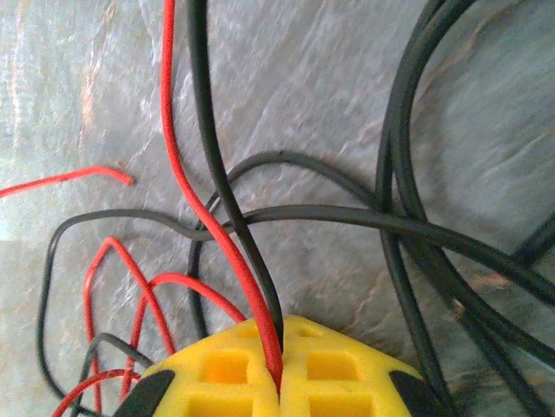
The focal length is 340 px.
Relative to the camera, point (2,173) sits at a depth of 270 millimetres.
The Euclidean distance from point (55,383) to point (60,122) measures 191 millimetres.
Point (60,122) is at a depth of 182 millimetres.
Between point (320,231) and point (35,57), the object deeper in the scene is point (35,57).
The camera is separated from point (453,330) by 67 millimetres.
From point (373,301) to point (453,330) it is 17 millimetres.
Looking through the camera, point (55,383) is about 244 millimetres away.
